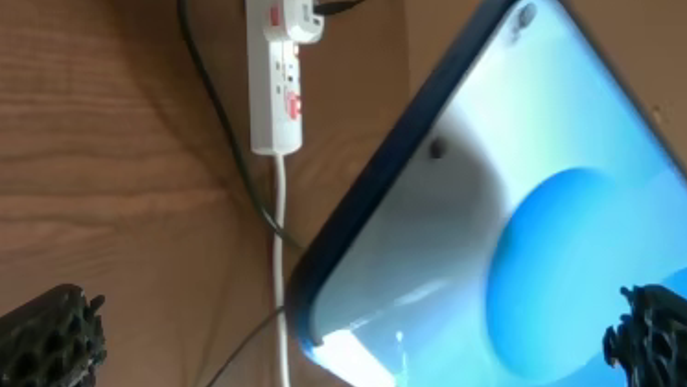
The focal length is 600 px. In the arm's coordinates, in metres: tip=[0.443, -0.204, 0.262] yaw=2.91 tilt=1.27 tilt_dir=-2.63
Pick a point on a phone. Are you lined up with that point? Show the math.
Phone: at (523, 207)
Where the gripper would land if lowered straight down: (348, 319)
Gap right in the picture ≈ 0.020 m
Gap up in the picture ≈ 0.018 m
Picture right, in the arm's axes = (cos(yaw), sin(yaw)) = (cos(2.91), sin(2.91)) = (-0.973, 0.230)
Picture up, in the arm's axes = (-sin(yaw), cos(yaw)) = (-0.230, -0.973)
Move = gap right × picture right + gap up × picture up = 0.020 × (-0.973, 0.230) + 0.018 × (-0.230, -0.973) = (-0.024, -0.013) m
Target = tip + move = (0.443, -0.204) + (-0.024, -0.013) = (0.419, -0.217) m
Length of the move = √((-0.024)² + (-0.013)²) = 0.027 m
Lined up (within 0.02 m)? 0.027 ≥ 0.02, so no
